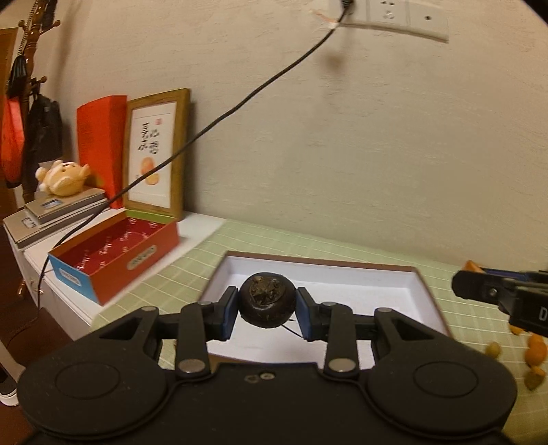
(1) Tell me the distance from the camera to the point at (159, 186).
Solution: About 635 millimeters
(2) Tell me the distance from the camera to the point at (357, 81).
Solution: About 432 millimeters
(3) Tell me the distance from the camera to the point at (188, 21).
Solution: About 487 millimeters
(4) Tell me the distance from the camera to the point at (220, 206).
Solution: About 673 millimeters
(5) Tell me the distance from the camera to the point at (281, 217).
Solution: About 617 millimeters
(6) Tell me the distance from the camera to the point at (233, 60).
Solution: About 503 millimeters
